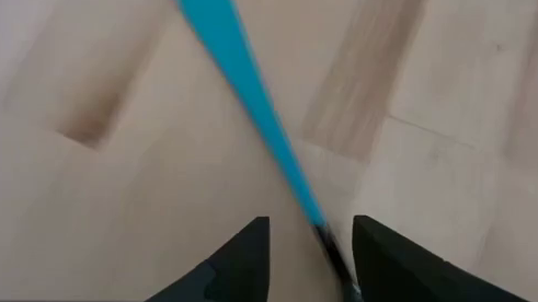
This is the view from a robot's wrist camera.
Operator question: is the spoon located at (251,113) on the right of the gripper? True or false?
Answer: false
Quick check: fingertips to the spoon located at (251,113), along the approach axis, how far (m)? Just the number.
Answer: 0.032
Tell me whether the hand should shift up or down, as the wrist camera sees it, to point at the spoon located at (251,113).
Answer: up
